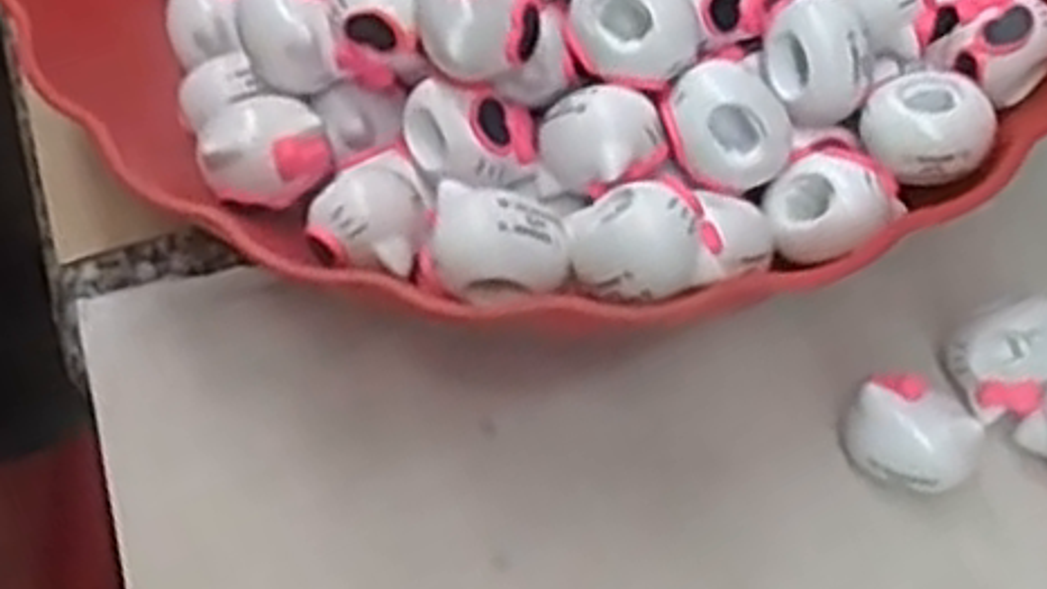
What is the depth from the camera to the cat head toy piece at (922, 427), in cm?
27.1
